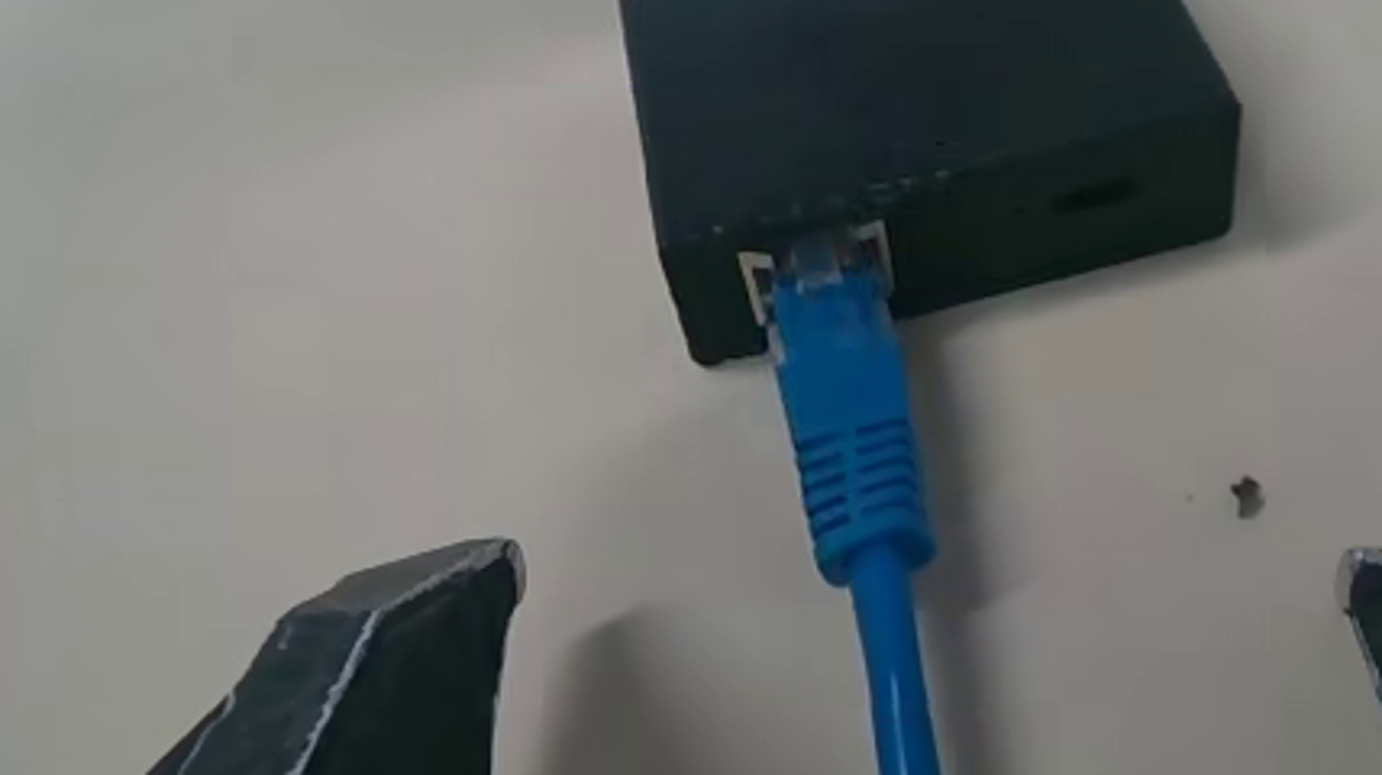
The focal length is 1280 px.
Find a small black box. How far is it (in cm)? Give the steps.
Position in the image: (970, 66)
Endpoints: (645, 169), (1197, 31)
Size in pixels = √((1197 − 645)² + (169 − 31)²) = 569 px
Actual size ≈ 5.5 cm
Depth = focal length × actual size / size in pixels = 1280 × 5.5 / 569 = 12.4 cm
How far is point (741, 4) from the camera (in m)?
0.133
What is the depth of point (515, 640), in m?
0.114
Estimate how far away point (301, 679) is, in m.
0.069
